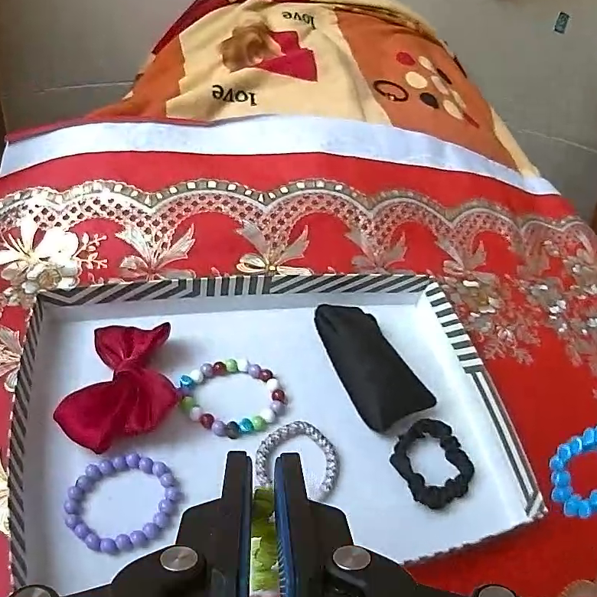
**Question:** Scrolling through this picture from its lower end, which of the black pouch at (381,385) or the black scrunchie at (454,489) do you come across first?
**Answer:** The black scrunchie.

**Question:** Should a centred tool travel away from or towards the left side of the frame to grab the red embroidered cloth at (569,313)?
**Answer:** Away from.

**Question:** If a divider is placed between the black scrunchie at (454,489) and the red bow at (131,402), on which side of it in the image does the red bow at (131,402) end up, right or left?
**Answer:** Left.

